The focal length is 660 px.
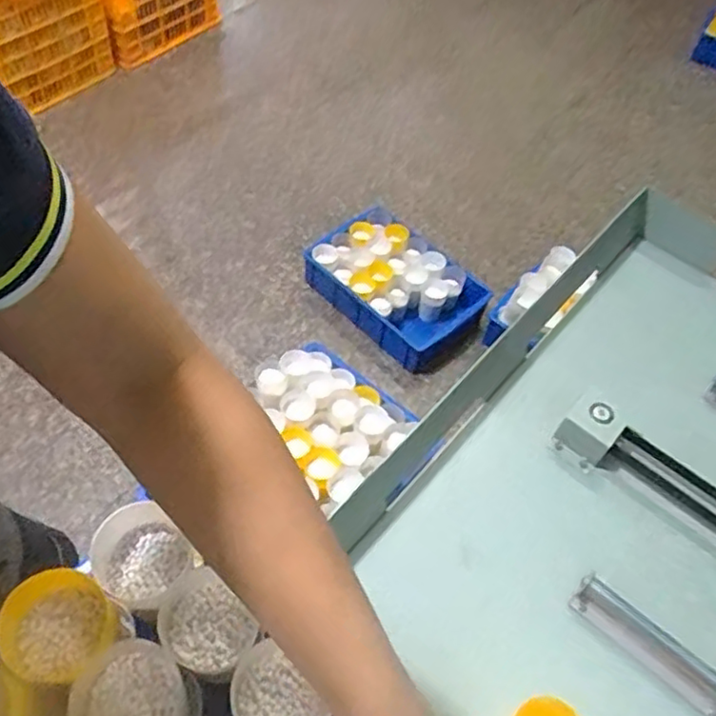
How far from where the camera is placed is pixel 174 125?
6.059 ft

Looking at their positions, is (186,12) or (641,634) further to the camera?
(186,12)

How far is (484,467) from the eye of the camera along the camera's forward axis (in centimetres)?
79.7

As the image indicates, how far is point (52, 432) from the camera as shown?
134.2 cm

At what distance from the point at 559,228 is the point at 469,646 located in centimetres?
124.8

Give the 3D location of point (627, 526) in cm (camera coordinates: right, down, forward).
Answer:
(29.2, 18.2, 71.7)

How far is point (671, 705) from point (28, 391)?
1292 mm

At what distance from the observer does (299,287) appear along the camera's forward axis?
1586 mm

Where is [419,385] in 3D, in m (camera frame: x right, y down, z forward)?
(0.137, 0.060, 1.477)

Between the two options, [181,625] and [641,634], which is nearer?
[181,625]

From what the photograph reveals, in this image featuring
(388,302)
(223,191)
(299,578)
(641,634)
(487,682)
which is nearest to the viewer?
(299,578)

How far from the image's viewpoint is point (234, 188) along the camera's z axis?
1.775m

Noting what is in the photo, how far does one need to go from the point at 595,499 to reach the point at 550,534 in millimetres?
73

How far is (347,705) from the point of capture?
0.984 ft

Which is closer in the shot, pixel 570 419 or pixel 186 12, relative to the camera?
pixel 570 419

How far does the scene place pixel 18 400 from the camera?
1.371 metres

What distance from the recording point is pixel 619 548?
0.690m

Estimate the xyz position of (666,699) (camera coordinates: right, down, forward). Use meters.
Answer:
(0.298, 0.330, 0.640)

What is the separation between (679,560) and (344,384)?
0.660 m

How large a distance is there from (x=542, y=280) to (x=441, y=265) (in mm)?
230

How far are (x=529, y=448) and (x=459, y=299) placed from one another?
748 millimetres

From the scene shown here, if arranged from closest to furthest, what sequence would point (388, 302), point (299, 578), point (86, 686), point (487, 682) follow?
point (299, 578) < point (86, 686) < point (487, 682) < point (388, 302)

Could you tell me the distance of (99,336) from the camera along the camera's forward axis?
28.2cm
